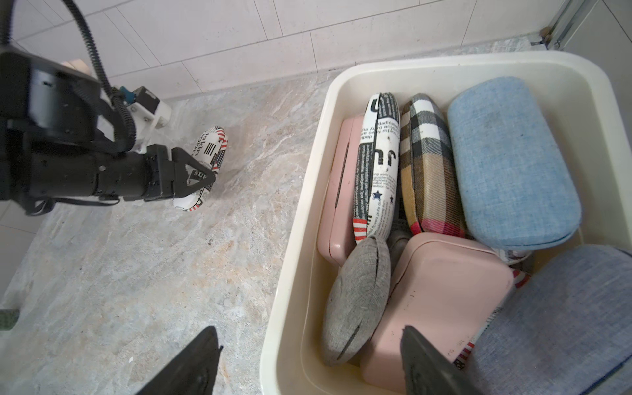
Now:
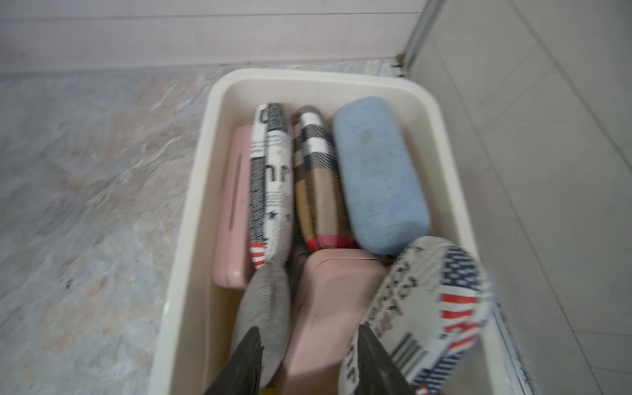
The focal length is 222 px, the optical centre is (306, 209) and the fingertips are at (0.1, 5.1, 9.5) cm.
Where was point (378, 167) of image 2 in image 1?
[506, 151]
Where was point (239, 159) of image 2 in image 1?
[347, 147]
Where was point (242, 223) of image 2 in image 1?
[347, 202]
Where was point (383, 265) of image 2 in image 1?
[502, 261]
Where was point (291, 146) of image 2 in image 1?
[399, 134]
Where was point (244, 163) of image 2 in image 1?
[352, 149]
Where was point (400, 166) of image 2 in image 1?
[539, 149]
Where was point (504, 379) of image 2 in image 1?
out of view
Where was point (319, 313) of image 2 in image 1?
[416, 293]
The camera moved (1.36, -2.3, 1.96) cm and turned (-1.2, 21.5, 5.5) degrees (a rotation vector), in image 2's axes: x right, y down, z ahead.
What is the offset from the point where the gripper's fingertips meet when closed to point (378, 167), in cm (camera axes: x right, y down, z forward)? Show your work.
Match in image 1: (506, 151)
Lens distortion: small
With the camera's turn undone = (506, 151) rotated by (1.2, -21.5, -5.5) degrees = (385, 147)
Disparity in y = 147 - 167 = -20 px
Pixels from centre = 147 - 209 = -62 px
Depth = (focal length · move down - pixels from centre · move ahead) / disparity = (222 · (-2.3) - (-62) · 1.96) / (-20) = (-510.6 - (-121.52)) / (-20) = -389.08 / (-20) = 19.5 cm
Right of the camera ≈ 6.3 cm
Down from the camera ≈ -3.4 cm
From the fingertips = (right, down, depth) - fingertips = (6.3, -3.4, 19.5) - (0.1, 5.1, 9.5) = (6.2, -8.5, 10.0) cm
If I closed now, would that point be between the fingertips? no
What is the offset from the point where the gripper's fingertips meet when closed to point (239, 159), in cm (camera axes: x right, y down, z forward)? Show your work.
Match in image 1: (347, 147)
Lens distortion: small
With the camera's turn undone = (347, 147) rotated by (1.2, -21.5, -5.5) degrees = (256, 142)
Disparity in x = 256 - 239 = 17 px
Pixels from centre = 256 - 306 = -50 px
Depth = (focal length · move right - pixels from centre · move ahead) / disparity = (222 · 1.36 - (-50) · 1.96) / 17 = (301.92 - (-98)) / 17 = 399.92 / 17 = 23.5 cm
Right of the camera ≈ -7.1 cm
Down from the camera ≈ -4.9 cm
From the fingertips = (right, down, depth) - fingertips = (-7.1, -4.9, 23.5) - (0.1, 5.1, 9.5) = (-7.2, -10.0, 14.0) cm
If I closed now, would that point be between the fingertips? no
